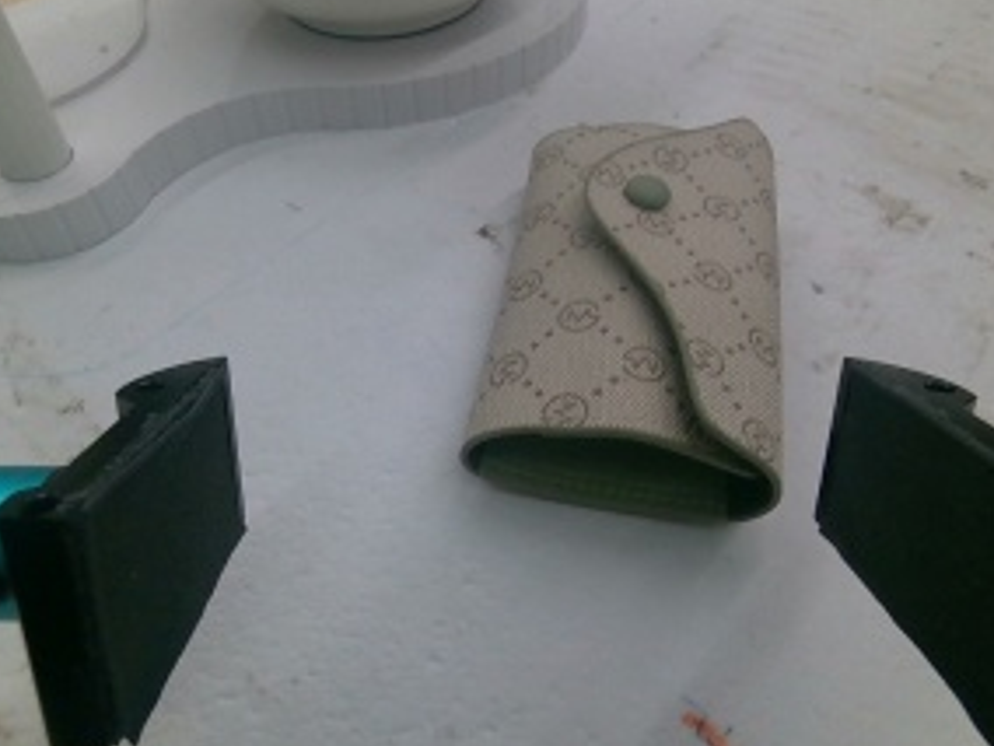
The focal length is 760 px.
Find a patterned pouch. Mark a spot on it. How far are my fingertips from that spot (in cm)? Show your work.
Where the fingertips would meet: at (527, 442), depth ≈ 11.4 cm
Patterned pouch: at (628, 390), depth ≈ 14.4 cm
Ahead = object depth − fingertip depth = 14.4 − 11.4 = 3.0 cm
Right of the fingertips ≈ 2.2 cm
Down from the fingertips ≈ -0.8 cm
Total distance = √(ahead² + right² + down²) = √(3.0² + 2.2² + (-0.8)²) = 3.8 cm
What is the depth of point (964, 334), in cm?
18.6
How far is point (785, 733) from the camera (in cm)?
13.0
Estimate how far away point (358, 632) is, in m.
0.143
